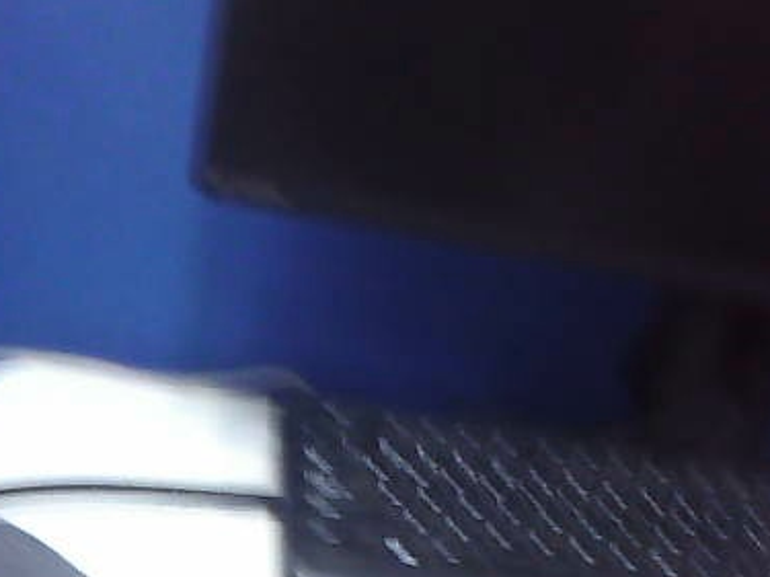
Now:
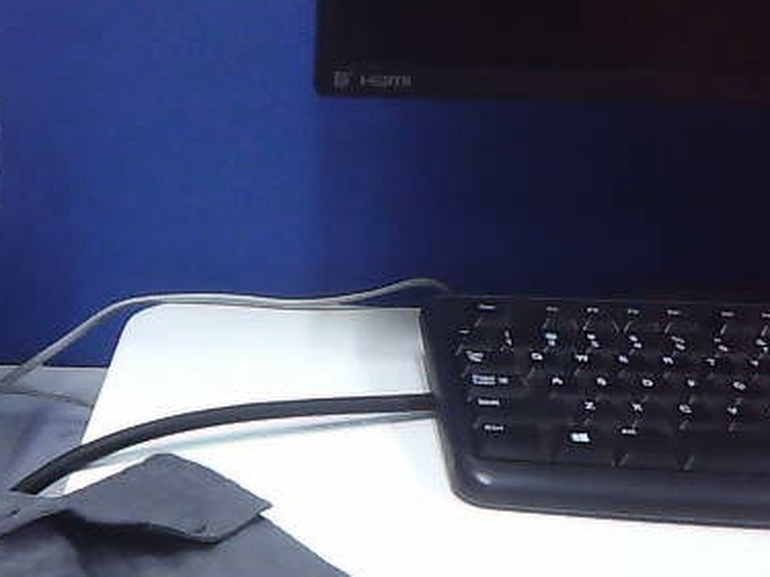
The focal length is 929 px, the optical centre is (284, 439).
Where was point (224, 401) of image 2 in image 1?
[70, 474]
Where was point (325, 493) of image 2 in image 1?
[154, 576]
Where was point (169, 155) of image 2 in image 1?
[51, 217]
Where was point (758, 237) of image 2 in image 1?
[587, 380]
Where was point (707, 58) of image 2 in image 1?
[551, 221]
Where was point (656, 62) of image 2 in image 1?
[507, 217]
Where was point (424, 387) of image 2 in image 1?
[268, 479]
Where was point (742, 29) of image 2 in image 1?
[583, 201]
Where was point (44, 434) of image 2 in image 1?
out of view
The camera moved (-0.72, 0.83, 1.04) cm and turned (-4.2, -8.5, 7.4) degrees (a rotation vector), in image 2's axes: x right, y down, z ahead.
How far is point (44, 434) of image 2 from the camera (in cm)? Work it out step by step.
In image 1: out of view, so can't triangulate
Depth by eye ≈ 51.7 cm
